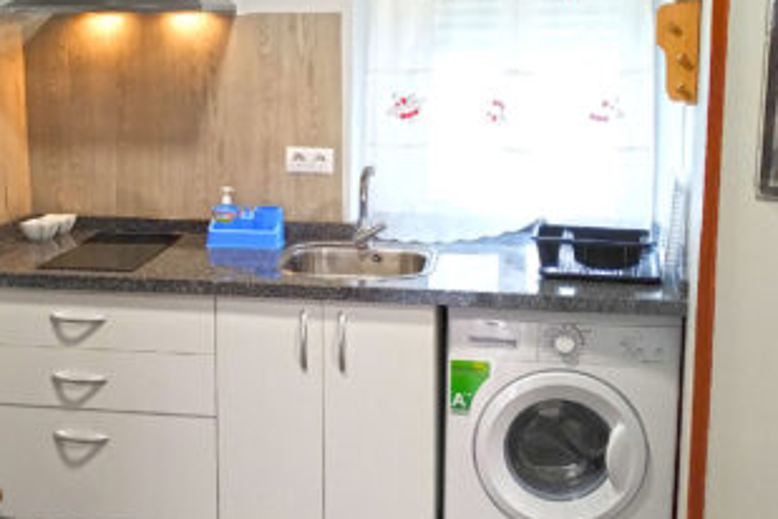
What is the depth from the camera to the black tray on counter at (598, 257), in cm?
301.4
